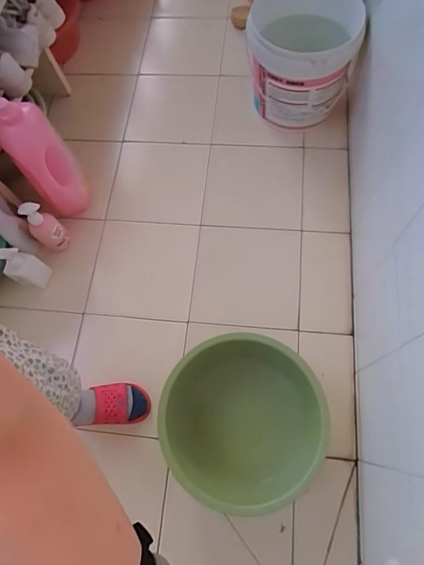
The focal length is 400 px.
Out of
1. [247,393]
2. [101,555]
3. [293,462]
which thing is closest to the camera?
[101,555]

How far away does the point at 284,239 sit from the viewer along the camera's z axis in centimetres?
111.7

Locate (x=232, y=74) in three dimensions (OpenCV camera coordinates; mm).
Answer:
(65, -662, 1244)

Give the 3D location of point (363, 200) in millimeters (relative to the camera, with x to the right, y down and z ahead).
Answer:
(435, -236, 1124)

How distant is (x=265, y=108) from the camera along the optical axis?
1.187 meters

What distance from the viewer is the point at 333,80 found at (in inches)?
41.58

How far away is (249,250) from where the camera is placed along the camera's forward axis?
1.122m

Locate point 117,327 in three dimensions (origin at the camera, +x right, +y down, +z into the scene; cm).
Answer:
(-25.4, 12.0, 108.0)

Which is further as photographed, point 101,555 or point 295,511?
point 295,511

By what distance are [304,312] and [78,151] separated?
834 mm

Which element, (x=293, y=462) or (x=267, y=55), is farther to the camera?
(x=267, y=55)

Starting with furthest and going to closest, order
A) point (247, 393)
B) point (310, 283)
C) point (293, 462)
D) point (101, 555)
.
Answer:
point (310, 283) → point (247, 393) → point (293, 462) → point (101, 555)

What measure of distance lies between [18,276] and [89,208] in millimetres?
270

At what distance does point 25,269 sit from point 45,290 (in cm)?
8.0

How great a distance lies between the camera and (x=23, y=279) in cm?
105.9

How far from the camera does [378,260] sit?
102.1 cm

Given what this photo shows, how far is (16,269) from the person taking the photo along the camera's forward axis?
1.030 m

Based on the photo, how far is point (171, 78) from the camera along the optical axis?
4.328 feet

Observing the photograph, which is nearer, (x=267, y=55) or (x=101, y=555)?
(x=101, y=555)

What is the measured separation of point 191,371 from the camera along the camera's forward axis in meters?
1.044

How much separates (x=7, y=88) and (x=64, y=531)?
1070mm

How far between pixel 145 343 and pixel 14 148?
1.890ft

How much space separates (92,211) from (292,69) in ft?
2.206
